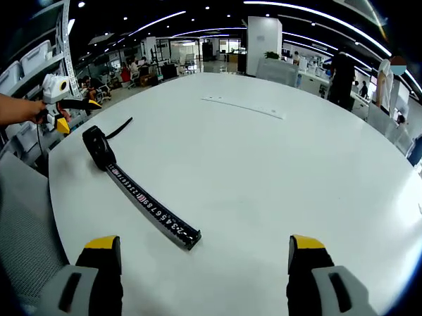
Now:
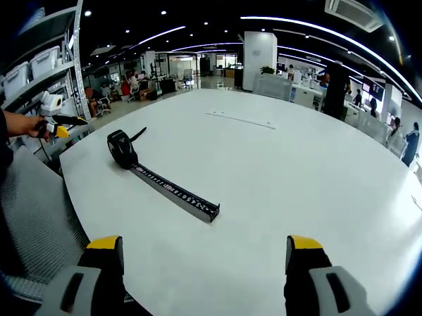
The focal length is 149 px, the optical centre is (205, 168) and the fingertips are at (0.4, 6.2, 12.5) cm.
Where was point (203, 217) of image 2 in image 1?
[181, 244]
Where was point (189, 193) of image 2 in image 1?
[164, 210]
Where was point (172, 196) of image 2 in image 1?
[145, 210]
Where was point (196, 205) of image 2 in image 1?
[172, 227]
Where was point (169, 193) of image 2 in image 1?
[141, 207]
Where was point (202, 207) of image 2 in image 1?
[179, 231]
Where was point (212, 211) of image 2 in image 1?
[191, 237]
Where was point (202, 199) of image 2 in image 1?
[179, 219]
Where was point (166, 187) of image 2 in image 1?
[139, 198]
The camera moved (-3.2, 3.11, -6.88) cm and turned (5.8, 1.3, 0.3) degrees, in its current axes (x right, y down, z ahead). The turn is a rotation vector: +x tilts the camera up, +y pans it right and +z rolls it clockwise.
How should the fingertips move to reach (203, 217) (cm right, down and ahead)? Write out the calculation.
Match in image 1: (181, 244)
Lens distortion: too large to triangulate
Estimated depth ≈ 22.6 cm
Right of the camera ≈ -0.3 cm
Down from the camera ≈ 7.9 cm
Offset = (right, down, depth) − fingertips = (-0.3, 7.9, 22.6) − (0.4, 6.2, 12.5) = (-0.7, 1.7, 10.1) cm
Between the fingers? no
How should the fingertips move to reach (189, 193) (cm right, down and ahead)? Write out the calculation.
Match in image 1: (164, 210)
Lens distortion: small
With the camera's turn undone = (164, 210) rotated by (-5.8, -1.3, -0.3) degrees = (159, 227)
Parallax in y = 227 − 193 = 34 px
Pixels from centre = 227 − 168 = 59 px
Depth = (focal length × move down − pixels from centre × move ahead) ÷ parallax = (149 × 3.11 − 59 × (-6.88)) ÷ 34 = (463.39 − (-405.92)) ÷ 34 = 869.31 ÷ 34 = 25.6 cm
Right of the camera ≈ -2.8 cm
Down from the camera ≈ 4.5 cm
Offset = (right, down, depth) − fingertips = (-2.8, 4.5, 25.6) − (0.4, 6.2, 12.5) = (-3.2, -1.7, 13.1) cm
Between the fingers? no
